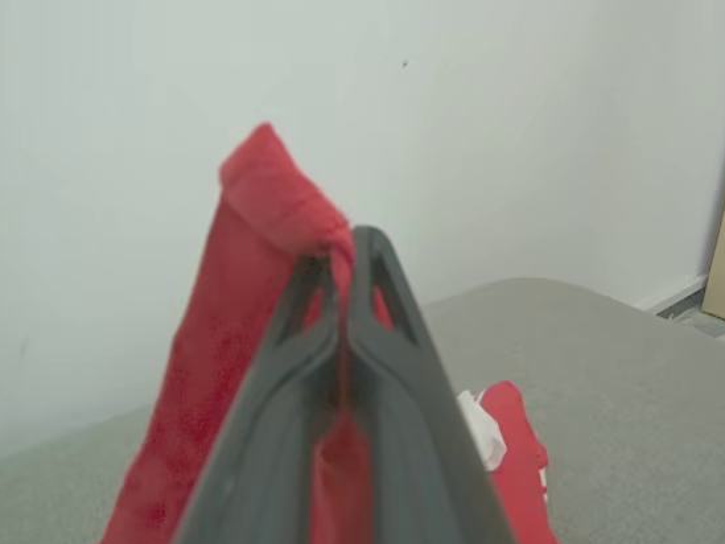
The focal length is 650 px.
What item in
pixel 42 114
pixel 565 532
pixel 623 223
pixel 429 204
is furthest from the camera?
pixel 623 223

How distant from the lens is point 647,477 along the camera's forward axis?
383mm

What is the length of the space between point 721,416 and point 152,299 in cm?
45.8

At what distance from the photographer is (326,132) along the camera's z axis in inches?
24.66

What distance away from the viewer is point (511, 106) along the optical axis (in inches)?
31.13

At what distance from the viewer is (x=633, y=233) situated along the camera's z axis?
1.10 meters

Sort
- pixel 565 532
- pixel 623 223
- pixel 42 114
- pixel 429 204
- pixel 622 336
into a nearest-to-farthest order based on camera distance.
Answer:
1. pixel 565 532
2. pixel 42 114
3. pixel 622 336
4. pixel 429 204
5. pixel 623 223

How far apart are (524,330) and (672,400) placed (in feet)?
0.41

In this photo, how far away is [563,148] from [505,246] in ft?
0.53

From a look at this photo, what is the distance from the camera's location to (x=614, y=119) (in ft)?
3.12

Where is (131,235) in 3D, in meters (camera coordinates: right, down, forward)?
(-0.196, -0.031, 0.533)

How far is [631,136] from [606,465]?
0.75m

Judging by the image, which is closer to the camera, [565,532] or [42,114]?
[565,532]

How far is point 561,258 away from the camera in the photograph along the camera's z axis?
0.98m

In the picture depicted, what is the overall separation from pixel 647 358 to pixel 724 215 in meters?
0.92

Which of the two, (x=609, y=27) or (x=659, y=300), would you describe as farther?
(x=659, y=300)

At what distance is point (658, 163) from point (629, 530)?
0.88 metres

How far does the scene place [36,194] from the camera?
0.47 m

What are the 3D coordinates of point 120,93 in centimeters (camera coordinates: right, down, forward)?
(-19.0, -14.1, 48.6)

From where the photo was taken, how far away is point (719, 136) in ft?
4.00

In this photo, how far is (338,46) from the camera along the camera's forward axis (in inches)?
23.60

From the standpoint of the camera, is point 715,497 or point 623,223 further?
point 623,223

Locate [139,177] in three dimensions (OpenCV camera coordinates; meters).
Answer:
(-0.186, -0.079, 0.521)
